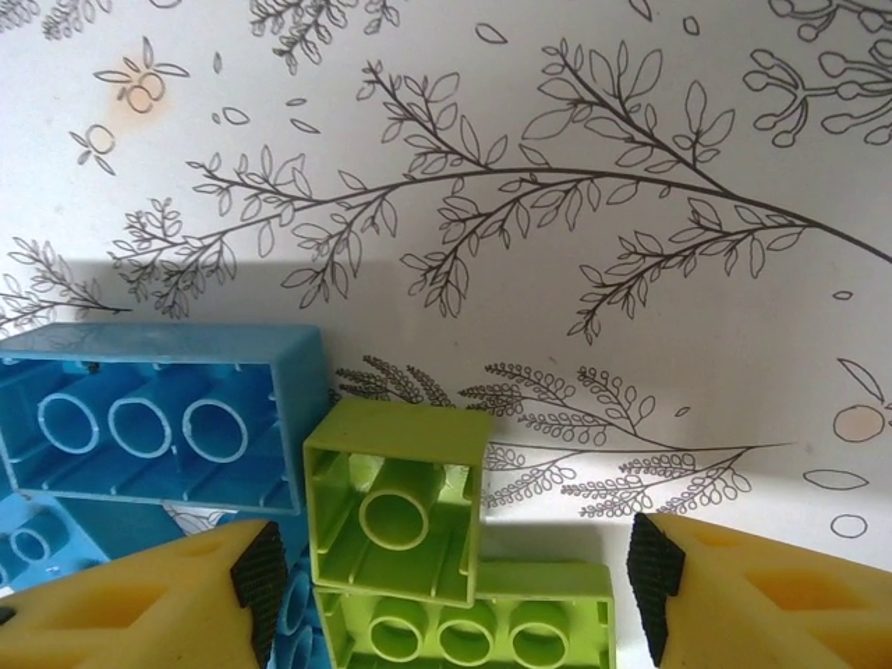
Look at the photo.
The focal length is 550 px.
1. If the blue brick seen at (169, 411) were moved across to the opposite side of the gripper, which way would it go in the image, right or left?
right
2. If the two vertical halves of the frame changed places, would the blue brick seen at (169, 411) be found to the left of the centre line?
no
